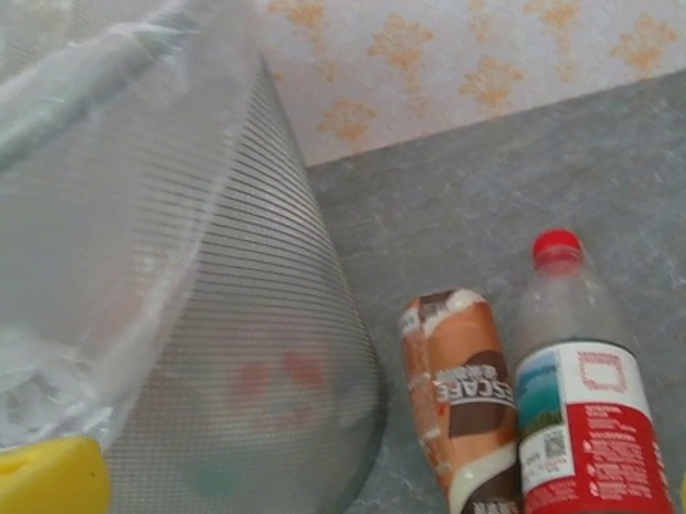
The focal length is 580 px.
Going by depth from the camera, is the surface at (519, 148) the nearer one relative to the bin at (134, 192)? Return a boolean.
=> False
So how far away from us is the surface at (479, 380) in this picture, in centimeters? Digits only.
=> 30.7
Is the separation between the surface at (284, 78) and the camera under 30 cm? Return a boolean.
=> False
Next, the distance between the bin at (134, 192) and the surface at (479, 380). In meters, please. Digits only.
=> 0.210
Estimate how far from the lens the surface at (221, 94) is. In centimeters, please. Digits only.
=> 17.8
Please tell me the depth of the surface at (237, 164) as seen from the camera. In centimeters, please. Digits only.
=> 20.9
